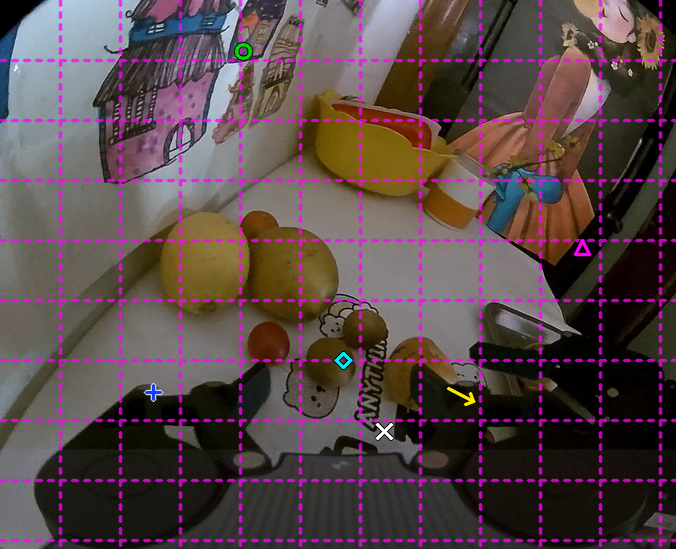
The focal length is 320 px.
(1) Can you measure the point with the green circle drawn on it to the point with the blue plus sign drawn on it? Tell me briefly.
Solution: I'd say 18.2 cm.
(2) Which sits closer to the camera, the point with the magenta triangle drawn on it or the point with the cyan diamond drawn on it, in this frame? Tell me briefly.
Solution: The point with the cyan diamond drawn on it is in front.
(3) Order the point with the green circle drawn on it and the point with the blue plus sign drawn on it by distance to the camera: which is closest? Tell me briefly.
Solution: That would be the point with the blue plus sign drawn on it.
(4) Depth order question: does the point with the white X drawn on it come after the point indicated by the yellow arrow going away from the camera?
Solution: yes
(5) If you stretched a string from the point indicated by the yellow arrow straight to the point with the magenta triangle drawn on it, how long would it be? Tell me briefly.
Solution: 113.6 cm or so.
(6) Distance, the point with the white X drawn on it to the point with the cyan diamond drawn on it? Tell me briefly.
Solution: approx 5.1 cm
